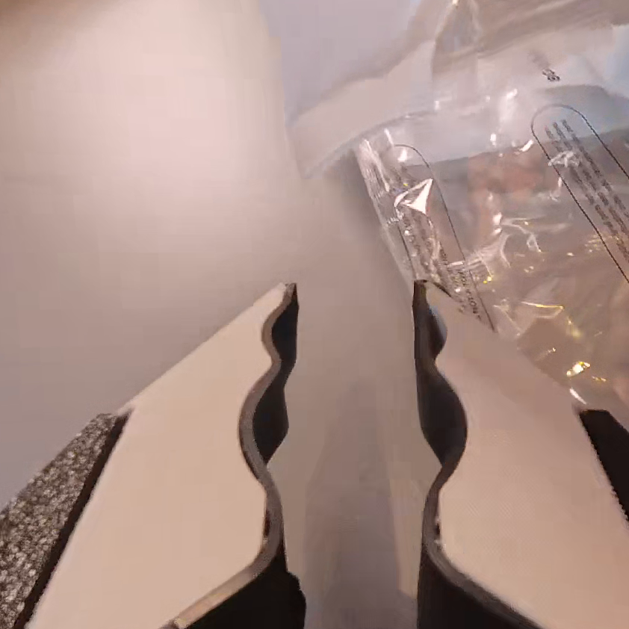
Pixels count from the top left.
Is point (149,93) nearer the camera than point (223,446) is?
no
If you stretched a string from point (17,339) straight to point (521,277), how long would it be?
166 mm
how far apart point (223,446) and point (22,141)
189 mm
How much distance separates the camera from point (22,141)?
234 mm
